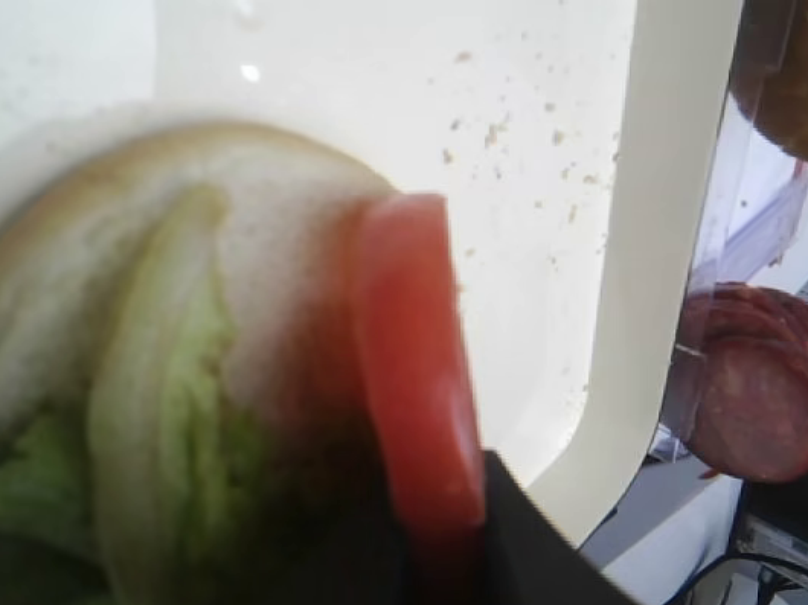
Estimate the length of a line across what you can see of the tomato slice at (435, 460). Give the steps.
True span ≈ 1.1 cm
Edges: (387, 467), (480, 454)
Apparent span = √((480 − 387)² + (467 − 454)²) = 94 px
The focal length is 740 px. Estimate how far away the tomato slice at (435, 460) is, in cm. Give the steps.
Depth = focal length × true span / apparent span = 740 × 1.1 / 94 = 8.7 cm
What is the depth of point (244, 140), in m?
0.102
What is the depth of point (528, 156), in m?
0.178
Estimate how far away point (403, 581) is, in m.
0.082
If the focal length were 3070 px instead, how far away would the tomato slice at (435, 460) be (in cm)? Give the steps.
Depth = focal length × true span / apparent span = 3070 × 1.1 / 94 = 35.9 cm
